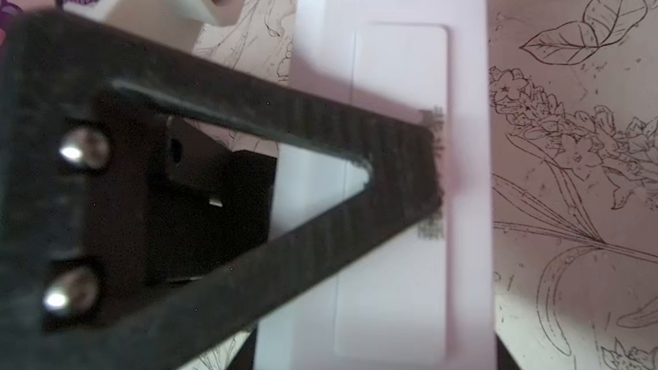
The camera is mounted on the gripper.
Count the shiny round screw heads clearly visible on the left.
Two
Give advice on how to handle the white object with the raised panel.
Grip it gently by its sides so its smooth surface doesn't slip or get scratched.
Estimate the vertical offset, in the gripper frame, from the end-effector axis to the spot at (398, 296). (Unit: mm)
up by 26 millimeters
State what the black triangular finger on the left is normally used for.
It is used to grip and hold objects.
